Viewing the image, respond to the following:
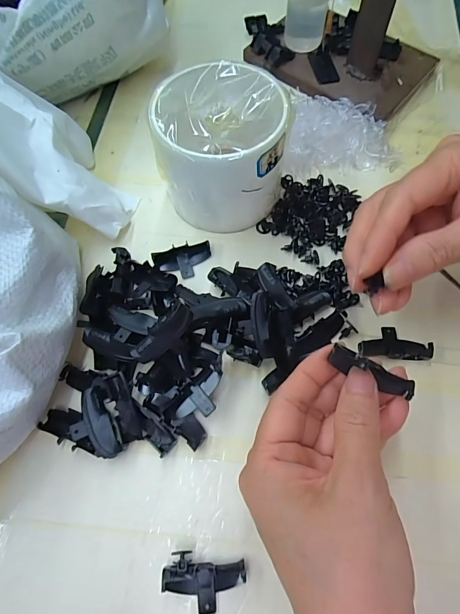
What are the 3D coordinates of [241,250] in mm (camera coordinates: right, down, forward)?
(9, -42, 258)

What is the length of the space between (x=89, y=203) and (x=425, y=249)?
8.19 inches

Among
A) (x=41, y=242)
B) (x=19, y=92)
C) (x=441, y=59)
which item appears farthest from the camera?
(x=441, y=59)

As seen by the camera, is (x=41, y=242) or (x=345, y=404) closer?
(x=345, y=404)

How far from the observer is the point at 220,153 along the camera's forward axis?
0.20 metres

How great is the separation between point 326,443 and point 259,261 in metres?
0.13

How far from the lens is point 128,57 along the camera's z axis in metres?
0.29

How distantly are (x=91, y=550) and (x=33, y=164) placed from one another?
0.23m

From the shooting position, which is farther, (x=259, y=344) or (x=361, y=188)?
(x=361, y=188)

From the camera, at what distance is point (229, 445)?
206 mm

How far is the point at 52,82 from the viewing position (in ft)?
0.89

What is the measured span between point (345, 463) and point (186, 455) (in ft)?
0.32

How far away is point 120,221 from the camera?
0.26 metres

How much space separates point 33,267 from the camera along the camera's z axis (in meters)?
0.18

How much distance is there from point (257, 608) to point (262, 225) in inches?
9.02

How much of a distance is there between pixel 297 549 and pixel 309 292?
14.5 centimetres

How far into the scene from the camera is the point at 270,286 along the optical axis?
0.745 feet

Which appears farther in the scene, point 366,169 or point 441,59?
point 441,59

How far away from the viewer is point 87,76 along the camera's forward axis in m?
0.29

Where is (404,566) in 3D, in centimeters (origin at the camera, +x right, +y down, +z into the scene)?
(6.3, 9.4, 12.7)

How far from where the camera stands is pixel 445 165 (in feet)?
0.56

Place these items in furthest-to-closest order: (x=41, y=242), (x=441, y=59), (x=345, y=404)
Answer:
1. (x=441, y=59)
2. (x=41, y=242)
3. (x=345, y=404)

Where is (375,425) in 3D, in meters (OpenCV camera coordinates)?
(0.065, 0.053, 0.156)
